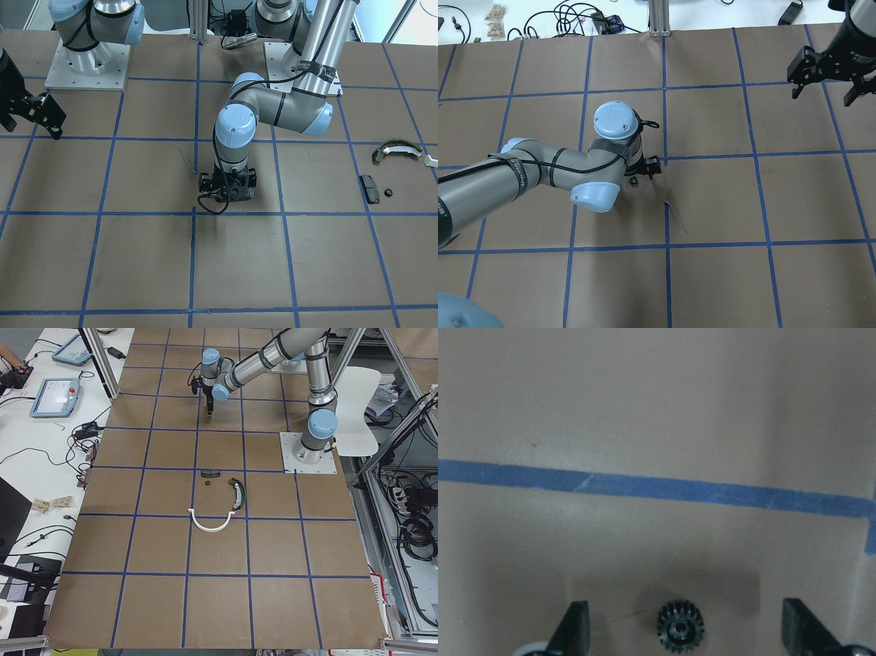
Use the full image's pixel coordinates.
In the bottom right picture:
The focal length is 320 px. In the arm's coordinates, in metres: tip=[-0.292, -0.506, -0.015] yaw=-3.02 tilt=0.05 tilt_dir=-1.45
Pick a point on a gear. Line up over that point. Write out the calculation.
Gear: pixel (681, 629)
Spot straight below the gripper: (683, 607)
Error right in the image ≈ -0.002 m
Error up in the image ≈ -0.007 m
Image right, in the arm's axes = (cos(yaw), sin(yaw)) = (cos(-3.02), sin(-3.02)) = (-0.993, -0.121)
Image up, in the arm's axes = (-sin(yaw), cos(yaw)) = (0.121, -0.993)
Move = error right × image right + error up × image up = -0.002 × (-0.993, -0.121) + (-0.007) × (0.121, -0.993) = (0.001, 0.007) m
Target = tip + move = (-0.292, -0.506) + (0.001, 0.007) = (-0.291, -0.499) m
Length of the move = √(0.001² + 0.007²) = 0.007 m
Already lined up (within 0.02 m)? 0.007 < 0.02, so yes
